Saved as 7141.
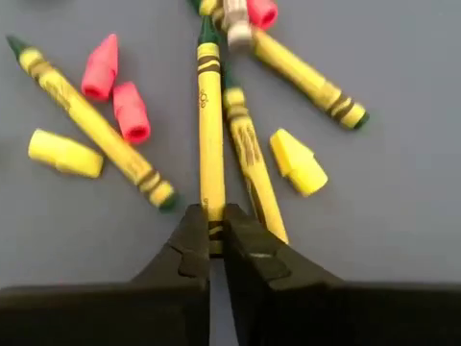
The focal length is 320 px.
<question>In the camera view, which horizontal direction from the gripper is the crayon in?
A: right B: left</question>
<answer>B: left</answer>
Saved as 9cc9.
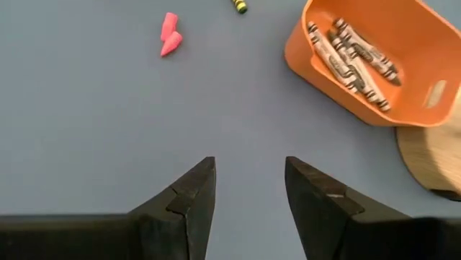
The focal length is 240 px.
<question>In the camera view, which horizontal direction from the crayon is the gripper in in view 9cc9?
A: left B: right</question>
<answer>A: left</answer>
